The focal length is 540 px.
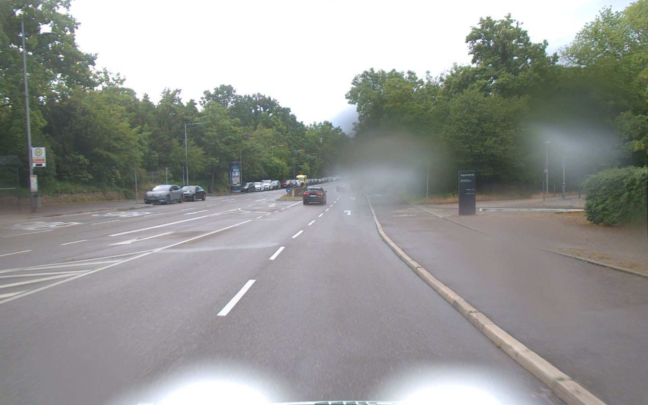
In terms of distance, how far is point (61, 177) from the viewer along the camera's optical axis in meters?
45.2

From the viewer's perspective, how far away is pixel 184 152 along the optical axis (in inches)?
2597

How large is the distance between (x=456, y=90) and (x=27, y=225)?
122 ft

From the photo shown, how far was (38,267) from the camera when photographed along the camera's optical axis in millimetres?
11207

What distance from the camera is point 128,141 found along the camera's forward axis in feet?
165

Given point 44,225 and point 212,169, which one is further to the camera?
point 212,169

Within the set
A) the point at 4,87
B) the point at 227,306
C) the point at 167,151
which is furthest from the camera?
the point at 167,151

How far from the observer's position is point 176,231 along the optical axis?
67.6ft

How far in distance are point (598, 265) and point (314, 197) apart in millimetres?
35342

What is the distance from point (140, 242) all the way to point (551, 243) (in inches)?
454

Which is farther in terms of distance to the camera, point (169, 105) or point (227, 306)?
point (169, 105)

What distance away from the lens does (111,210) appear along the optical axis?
33.8 meters

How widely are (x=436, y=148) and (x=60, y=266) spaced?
34.7m

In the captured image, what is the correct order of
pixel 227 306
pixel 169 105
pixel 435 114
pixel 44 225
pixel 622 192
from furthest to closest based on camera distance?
1. pixel 169 105
2. pixel 435 114
3. pixel 44 225
4. pixel 622 192
5. pixel 227 306

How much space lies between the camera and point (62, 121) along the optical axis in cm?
4594

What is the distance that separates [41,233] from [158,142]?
146 ft

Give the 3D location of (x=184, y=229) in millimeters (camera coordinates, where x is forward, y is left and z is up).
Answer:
(21562, 5749, -1140)

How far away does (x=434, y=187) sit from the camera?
1962 inches

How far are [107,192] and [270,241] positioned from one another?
34.8m

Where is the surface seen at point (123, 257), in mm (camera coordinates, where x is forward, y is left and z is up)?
(12965, 4889, -1312)

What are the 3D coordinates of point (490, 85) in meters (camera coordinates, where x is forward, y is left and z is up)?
(46.67, -13.79, 9.31)

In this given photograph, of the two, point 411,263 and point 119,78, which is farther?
point 119,78

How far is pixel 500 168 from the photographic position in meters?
44.8
